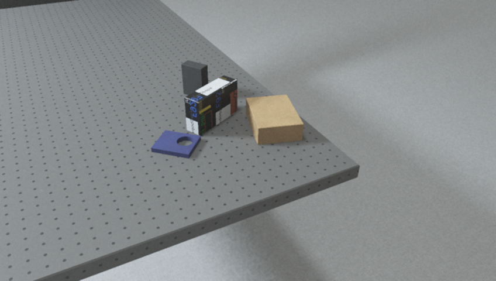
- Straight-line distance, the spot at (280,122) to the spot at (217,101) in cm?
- 12.9 cm
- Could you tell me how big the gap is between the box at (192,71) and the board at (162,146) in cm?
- 14.9 cm
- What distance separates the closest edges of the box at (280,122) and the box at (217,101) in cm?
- 2.0 cm
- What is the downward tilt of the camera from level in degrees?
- 34 degrees
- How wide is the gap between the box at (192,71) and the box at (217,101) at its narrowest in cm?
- 5.6 cm
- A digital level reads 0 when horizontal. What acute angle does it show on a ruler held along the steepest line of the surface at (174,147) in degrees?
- 0 degrees
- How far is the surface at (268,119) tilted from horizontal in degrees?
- 0 degrees
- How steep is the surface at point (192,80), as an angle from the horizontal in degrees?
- 90 degrees
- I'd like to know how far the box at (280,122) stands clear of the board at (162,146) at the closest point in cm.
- 10.1 cm
